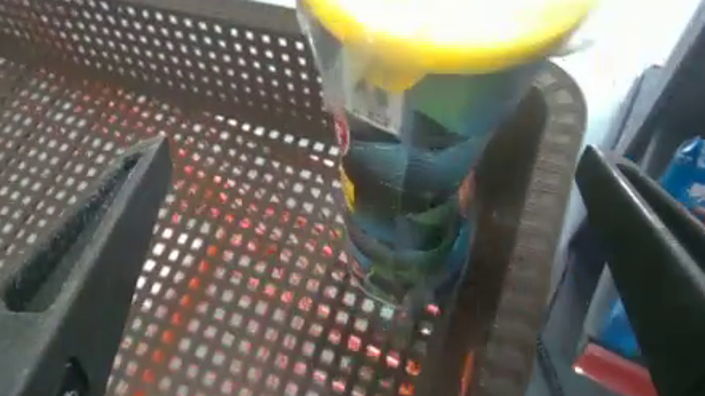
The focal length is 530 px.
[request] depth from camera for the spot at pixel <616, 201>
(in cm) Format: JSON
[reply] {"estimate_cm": 11.2}
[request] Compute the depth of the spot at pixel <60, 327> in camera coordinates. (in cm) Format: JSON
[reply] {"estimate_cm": 7.4}
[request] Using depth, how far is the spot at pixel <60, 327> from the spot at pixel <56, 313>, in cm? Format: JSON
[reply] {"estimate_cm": 0.3}
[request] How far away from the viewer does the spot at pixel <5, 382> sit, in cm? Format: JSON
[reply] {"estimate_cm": 6.5}
